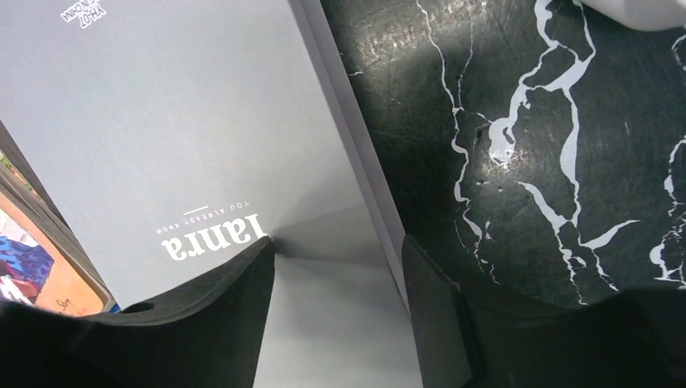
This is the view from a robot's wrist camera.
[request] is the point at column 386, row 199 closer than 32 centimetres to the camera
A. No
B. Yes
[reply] B
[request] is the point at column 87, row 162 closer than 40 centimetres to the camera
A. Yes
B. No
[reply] A
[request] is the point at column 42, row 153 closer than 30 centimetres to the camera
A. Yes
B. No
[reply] A
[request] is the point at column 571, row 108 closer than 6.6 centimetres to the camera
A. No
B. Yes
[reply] A
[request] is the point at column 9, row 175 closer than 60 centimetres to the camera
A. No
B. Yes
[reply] B
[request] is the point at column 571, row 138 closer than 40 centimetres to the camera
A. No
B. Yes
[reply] B
